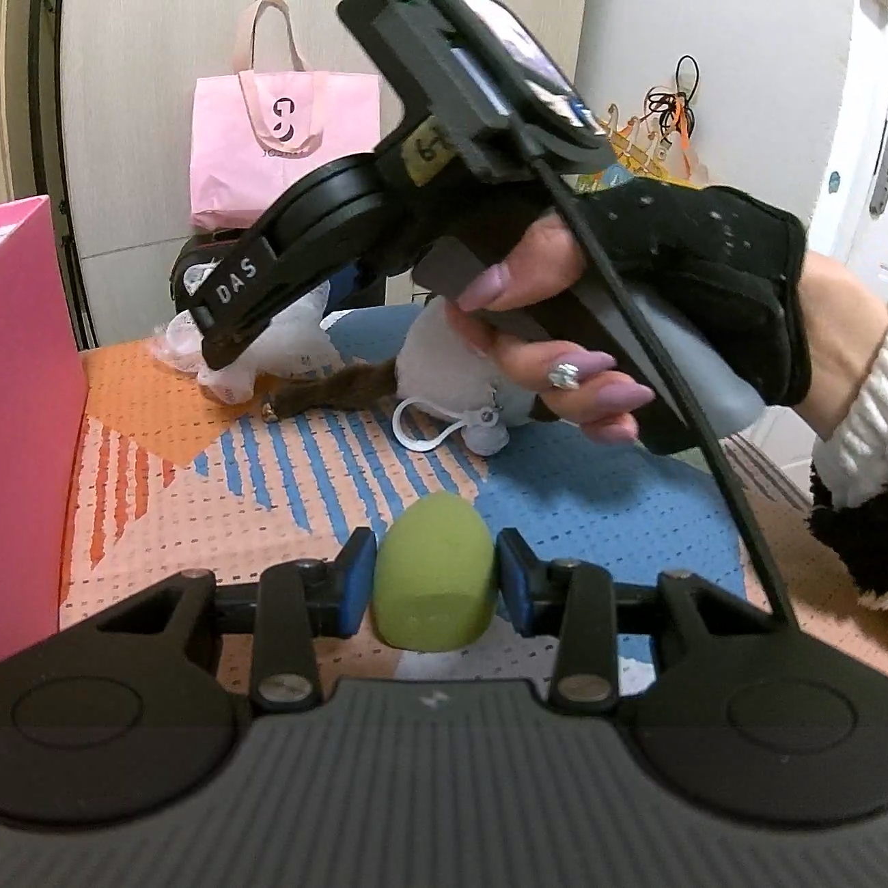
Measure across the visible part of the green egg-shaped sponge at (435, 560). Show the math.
Physical span ~ 4.6 cm
Opposite edges: (431, 651), (439, 492)
Apparent span = sqrt((439 - 431)**2 + (651 - 492)**2) = 159 px
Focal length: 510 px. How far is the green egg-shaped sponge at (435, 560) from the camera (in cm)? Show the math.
Distance from the camera = focal length * physical span / apparent span = 510 * 4.6 / 159 = 14.8 cm
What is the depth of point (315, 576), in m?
0.10
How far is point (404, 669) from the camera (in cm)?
14.8
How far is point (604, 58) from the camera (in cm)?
85.8
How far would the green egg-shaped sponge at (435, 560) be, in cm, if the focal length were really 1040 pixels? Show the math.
Distance from the camera = focal length * physical span / apparent span = 1040 * 4.6 / 159 = 30.1 cm
